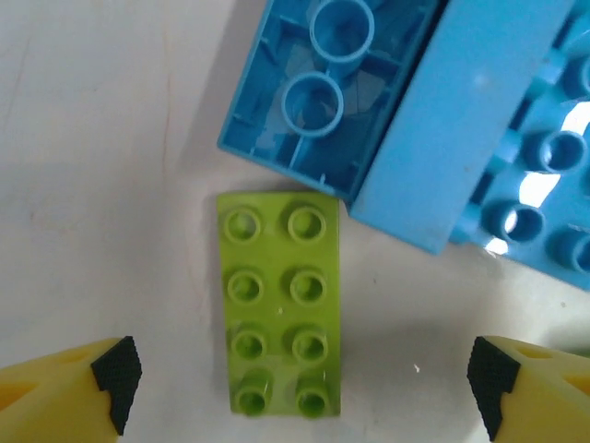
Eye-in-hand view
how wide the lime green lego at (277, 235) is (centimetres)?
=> about 3.1 centimetres
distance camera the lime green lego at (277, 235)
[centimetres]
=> about 9.4 centimetres
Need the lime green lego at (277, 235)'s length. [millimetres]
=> about 62 millimetres
